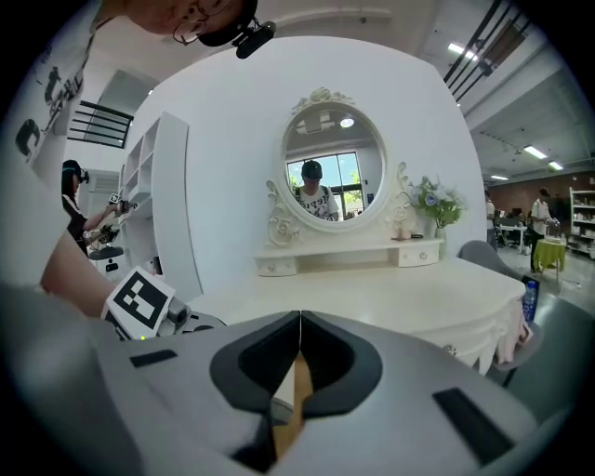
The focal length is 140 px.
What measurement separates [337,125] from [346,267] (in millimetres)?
649

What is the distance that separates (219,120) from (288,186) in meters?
0.70

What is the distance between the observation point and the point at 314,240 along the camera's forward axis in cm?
60.0

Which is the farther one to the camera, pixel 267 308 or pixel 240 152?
pixel 240 152

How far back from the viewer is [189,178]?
771 millimetres

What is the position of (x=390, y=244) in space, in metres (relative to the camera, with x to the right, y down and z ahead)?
(0.322, 0.011, 0.452)

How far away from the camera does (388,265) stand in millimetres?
483

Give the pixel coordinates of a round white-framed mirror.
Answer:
(334, 163)

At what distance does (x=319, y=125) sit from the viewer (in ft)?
1.84

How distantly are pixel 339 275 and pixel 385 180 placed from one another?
43.0 centimetres

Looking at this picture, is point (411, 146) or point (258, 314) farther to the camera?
point (411, 146)

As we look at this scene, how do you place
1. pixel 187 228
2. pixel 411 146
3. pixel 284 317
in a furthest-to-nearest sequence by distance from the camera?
pixel 187 228 → pixel 411 146 → pixel 284 317

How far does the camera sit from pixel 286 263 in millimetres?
522

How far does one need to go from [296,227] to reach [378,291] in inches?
16.04

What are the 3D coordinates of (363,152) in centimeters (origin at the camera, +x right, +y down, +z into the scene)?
(28.4, -39.9, 53.8)

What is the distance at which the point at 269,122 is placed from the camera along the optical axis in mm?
586

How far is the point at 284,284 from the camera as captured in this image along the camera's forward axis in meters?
0.45

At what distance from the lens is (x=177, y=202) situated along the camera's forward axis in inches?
28.72
